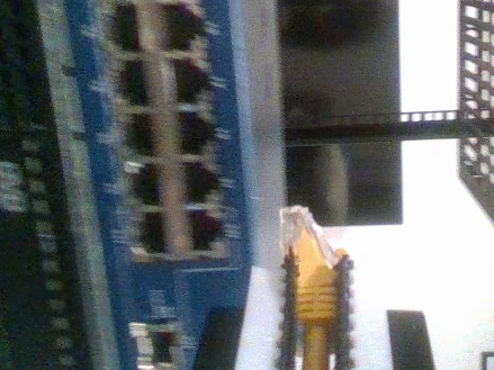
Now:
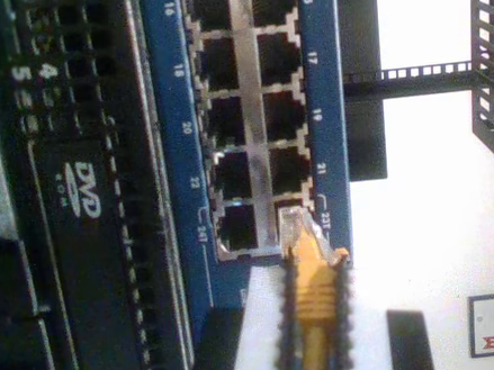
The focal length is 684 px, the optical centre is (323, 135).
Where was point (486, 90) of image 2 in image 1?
[473, 140]
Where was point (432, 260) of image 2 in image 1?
[444, 312]
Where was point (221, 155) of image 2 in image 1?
[132, 164]
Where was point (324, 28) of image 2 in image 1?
[227, 55]
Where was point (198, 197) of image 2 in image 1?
[111, 201]
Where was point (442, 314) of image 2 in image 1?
[454, 368]
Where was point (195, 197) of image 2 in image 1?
[108, 201]
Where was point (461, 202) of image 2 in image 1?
[476, 255]
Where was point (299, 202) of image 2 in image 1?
[204, 212]
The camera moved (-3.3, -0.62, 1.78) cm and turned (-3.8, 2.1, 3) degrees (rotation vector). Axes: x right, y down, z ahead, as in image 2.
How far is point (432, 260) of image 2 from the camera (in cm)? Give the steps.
Match in image 1: (444, 312)
Lens distortion: small
With the camera's turn undone = (444, 312) rotated by (3.8, -2.1, -3) degrees = (424, 258)
Disparity in x = 424 - 432 = -8 px, too small to triangulate
Depth by eye ≈ 304.8 cm
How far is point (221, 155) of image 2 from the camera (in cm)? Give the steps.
Match in image 1: (132, 164)
Lens distortion: small
With the camera's turn undone = (132, 164) rotated by (3.8, -2.1, -3) degrees = (106, 129)
Disparity in x = 106 - 221 = -115 px
Pixels from centre = 106 - 323 = -217 px
Depth = (focal length · move right - pixels from centre · move ahead) / disparity = (684 · (-3.3) - (-217) · 1.78) / (-115) = (-2257.2 - (-386.26)) / (-115) = -1870.94 / (-115) = 16.3 cm
